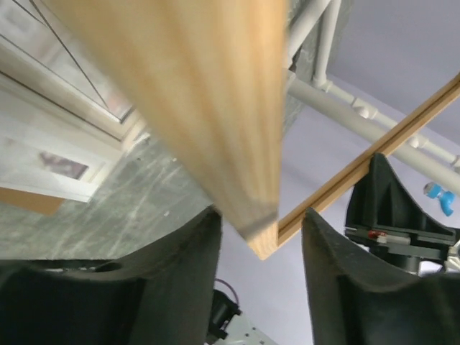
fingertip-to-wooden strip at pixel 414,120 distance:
10 inches
